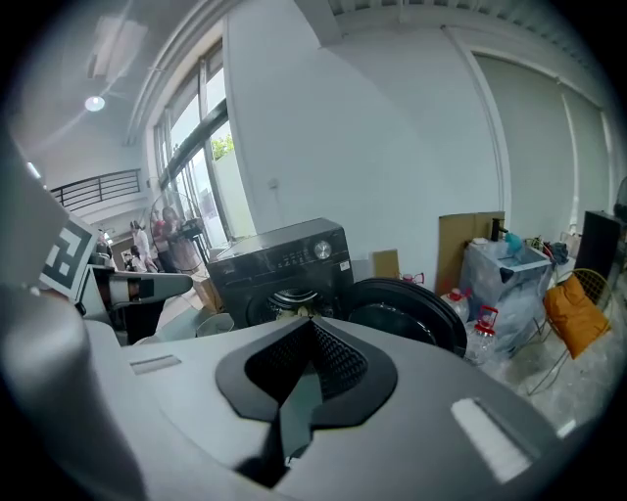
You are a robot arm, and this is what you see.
Give an estimate of the distance between point (349, 144) and the machine located at (284, 268). (Unit: meters)
Answer: around 1.00 metres
camera distance: point (243, 322) less than point (195, 263)?
Answer: yes
